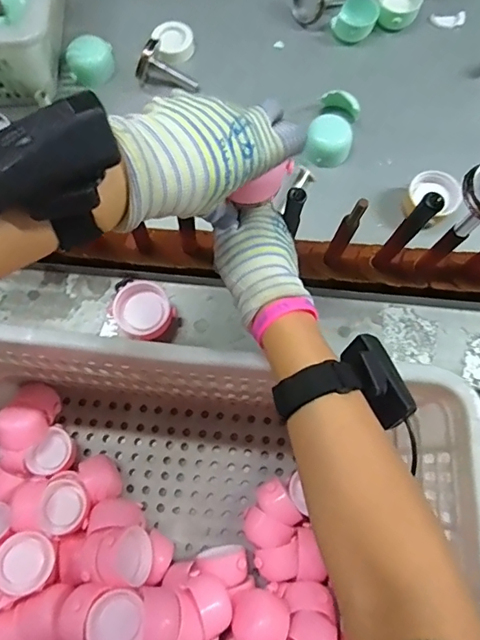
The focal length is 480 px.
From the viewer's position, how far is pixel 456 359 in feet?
1.721

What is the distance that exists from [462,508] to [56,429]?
0.481 meters

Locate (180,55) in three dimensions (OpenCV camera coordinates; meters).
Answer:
(-0.079, -0.353, 0.625)

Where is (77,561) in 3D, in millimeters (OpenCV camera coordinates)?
(-181, 268, 552)

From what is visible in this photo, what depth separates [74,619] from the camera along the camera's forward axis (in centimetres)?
48.0

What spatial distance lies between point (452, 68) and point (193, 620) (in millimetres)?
730

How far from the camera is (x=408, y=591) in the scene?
10.56 inches

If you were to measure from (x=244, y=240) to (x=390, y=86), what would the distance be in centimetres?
39.5

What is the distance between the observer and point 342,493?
315 millimetres

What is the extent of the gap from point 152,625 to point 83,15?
753 mm

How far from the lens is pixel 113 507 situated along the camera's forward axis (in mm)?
579

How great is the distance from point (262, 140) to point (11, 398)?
1.626 ft

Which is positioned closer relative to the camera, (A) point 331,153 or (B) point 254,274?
(B) point 254,274

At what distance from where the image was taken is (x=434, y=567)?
0.272 meters

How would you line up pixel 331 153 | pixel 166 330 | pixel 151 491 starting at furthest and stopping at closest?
pixel 151 491
pixel 331 153
pixel 166 330

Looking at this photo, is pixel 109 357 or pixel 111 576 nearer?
pixel 109 357

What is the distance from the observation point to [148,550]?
55.5 centimetres

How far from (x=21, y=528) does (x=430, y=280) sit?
0.523 meters

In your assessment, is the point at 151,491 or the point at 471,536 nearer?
the point at 471,536

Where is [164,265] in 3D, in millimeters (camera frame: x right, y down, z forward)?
(-84, -61, 536)

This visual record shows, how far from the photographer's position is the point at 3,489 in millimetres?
602

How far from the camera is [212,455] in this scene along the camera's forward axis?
0.660m

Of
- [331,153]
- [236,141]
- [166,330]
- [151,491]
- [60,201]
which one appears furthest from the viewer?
[151,491]
